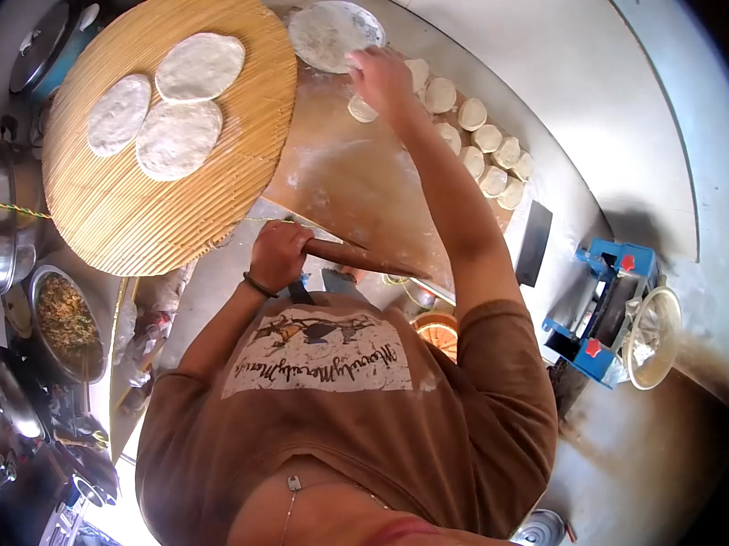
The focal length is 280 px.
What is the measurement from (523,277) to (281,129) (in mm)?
776

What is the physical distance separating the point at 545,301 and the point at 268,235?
3.054ft

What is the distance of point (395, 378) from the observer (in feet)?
0.751

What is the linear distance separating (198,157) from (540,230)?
93.0 cm

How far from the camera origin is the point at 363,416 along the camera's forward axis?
204mm

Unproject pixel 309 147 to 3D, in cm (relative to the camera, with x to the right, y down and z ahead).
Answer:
(-10.1, -24.1, 49.3)

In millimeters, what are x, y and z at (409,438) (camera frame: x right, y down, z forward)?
(37, 127, 187)

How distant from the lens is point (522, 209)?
70.7cm

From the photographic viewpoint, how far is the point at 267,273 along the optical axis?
43.8cm

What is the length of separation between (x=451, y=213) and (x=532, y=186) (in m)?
0.603

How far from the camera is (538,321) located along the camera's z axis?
2.841ft

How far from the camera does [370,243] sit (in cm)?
57.3

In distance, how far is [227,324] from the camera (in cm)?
41.7

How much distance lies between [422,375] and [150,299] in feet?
6.251

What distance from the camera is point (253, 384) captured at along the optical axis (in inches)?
8.91

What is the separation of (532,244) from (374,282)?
1.289m

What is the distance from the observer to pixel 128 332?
0.955 meters

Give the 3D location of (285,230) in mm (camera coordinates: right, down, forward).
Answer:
(-136, -75, 471)
